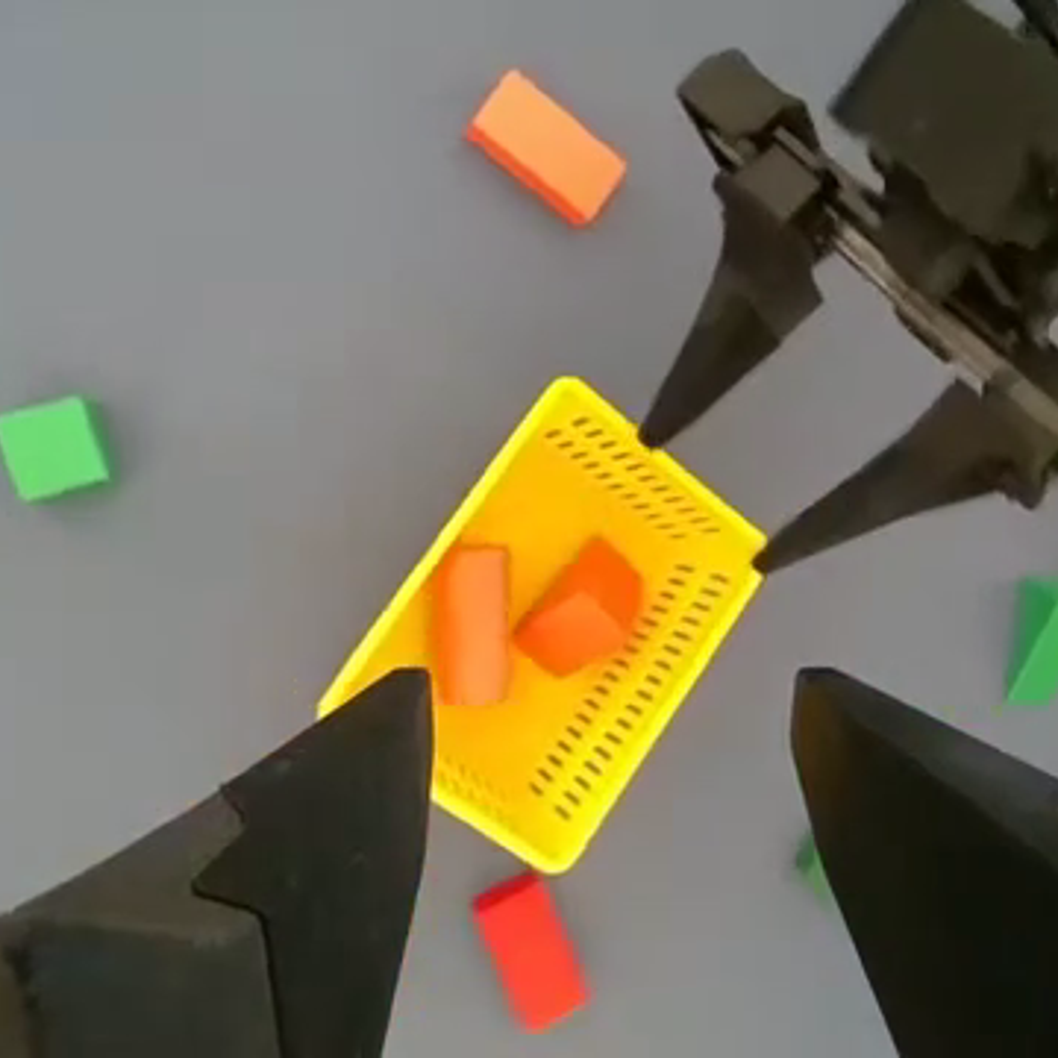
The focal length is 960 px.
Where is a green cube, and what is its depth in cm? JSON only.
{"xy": [51, 445], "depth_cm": 32.3}
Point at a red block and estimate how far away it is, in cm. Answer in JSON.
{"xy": [515, 912], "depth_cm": 40.3}
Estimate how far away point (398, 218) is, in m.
0.38
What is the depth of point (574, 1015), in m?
0.43
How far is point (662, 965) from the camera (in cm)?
43.8
